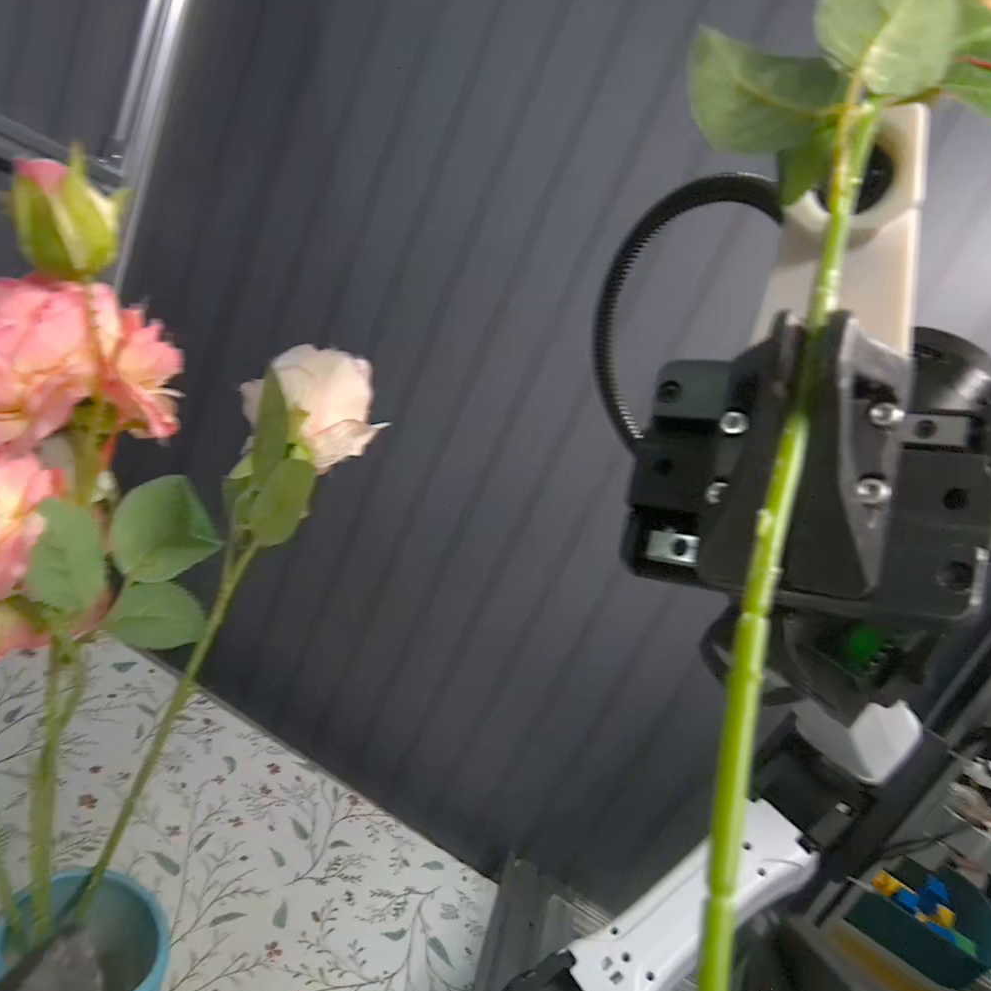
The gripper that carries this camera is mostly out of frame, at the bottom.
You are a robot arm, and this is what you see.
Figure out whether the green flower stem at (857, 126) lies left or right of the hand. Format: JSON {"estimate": "right"}
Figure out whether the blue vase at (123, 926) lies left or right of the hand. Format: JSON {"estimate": "left"}
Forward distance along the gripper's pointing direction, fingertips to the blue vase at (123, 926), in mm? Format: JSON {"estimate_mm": 152}
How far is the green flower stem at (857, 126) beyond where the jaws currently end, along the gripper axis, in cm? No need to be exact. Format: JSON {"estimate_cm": 16}
